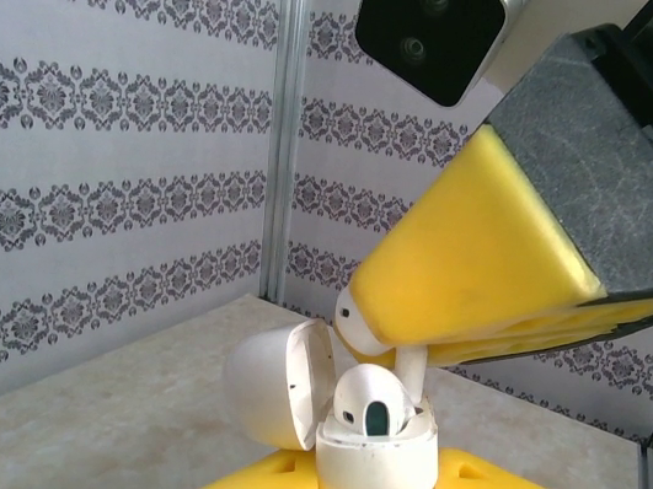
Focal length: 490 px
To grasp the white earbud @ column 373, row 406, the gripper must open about 1.3 centimeters.
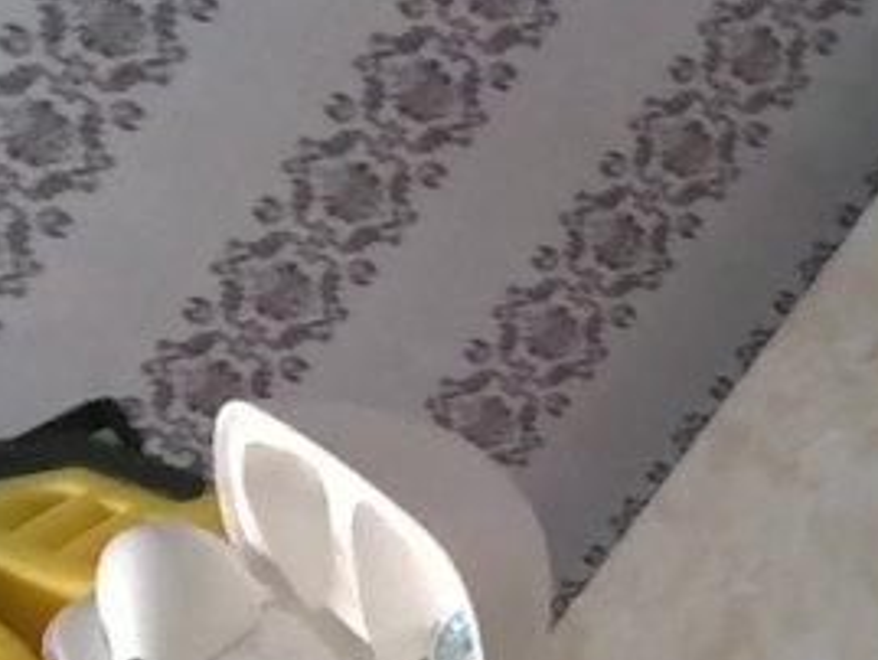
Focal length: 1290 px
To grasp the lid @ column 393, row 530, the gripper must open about 2.1 centimeters.
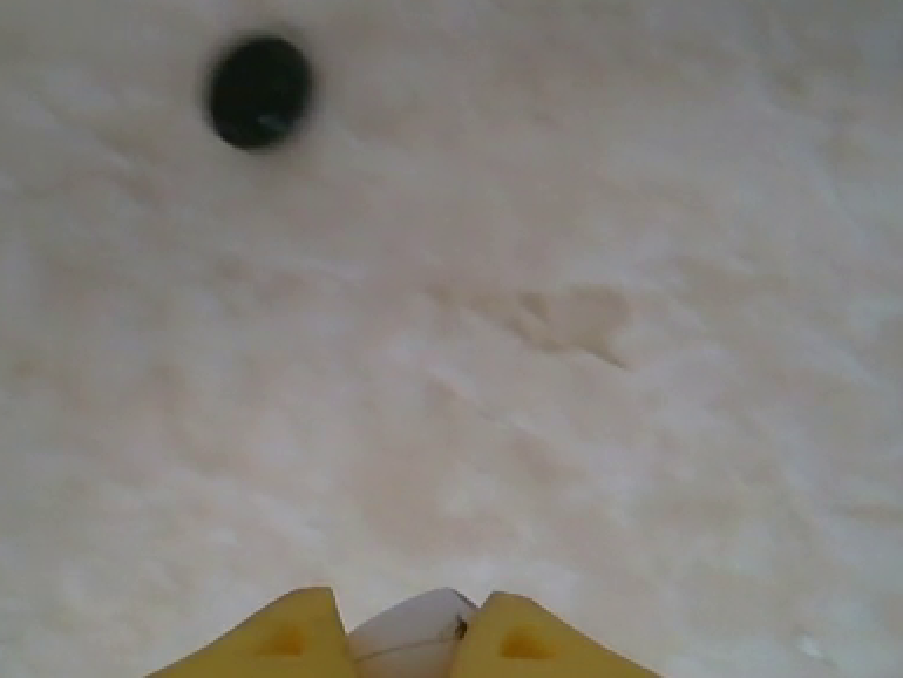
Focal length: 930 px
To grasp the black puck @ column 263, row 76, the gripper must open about 4.6 centimeters.
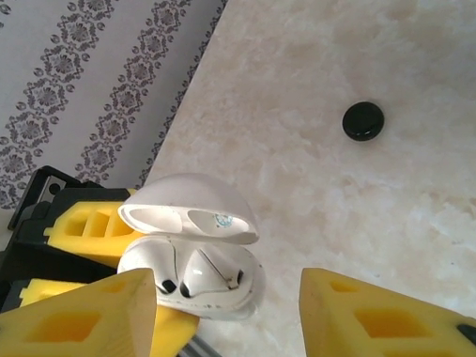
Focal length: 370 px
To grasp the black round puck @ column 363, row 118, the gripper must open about 4.8 centimeters.
